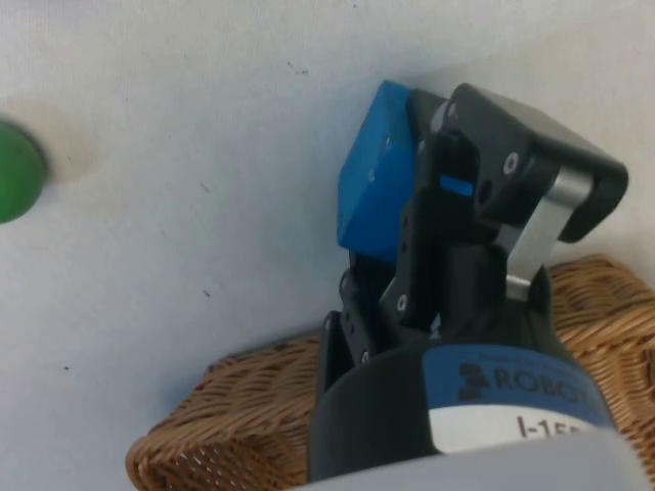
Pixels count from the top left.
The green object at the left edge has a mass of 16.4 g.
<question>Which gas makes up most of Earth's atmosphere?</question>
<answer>Nitrogen makes up most of Earth's atmosphere, at about 78 percent by volume.</answer>
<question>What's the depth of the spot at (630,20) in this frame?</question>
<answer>0.228 m</answer>
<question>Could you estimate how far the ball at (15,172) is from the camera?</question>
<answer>0.247 m</answer>
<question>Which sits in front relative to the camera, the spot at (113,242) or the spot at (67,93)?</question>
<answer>the spot at (67,93)</answer>
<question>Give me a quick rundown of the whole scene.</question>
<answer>A black Robotiq gripper reaches in over a pale surface, with a blue block at its fingers. A brown wicker basket sits beneath and beside the gripper, and a round green object is partly in view at the left edge.</answer>
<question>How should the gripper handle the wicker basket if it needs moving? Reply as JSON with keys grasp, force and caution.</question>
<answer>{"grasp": "pinch the rim", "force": "light to moderate", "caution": "avoid crushing or snagging the weave"}</answer>
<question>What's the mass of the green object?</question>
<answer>The green object's mass is 16.4 g.</answer>
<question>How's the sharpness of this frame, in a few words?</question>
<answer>Slightly soft, but objects are readable.</answer>
